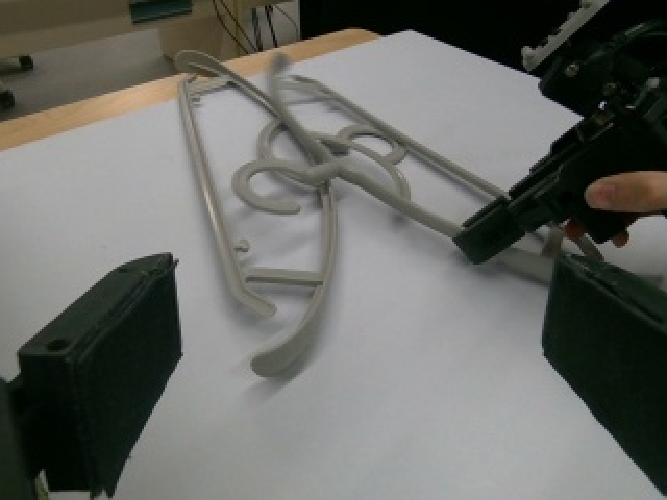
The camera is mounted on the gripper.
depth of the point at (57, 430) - 2.5 in.
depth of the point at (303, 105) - 18.3 in.
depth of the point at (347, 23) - 52.7 in.
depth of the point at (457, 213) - 13.9 in.
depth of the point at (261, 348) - 9.8 in.
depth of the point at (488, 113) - 18.9 in.
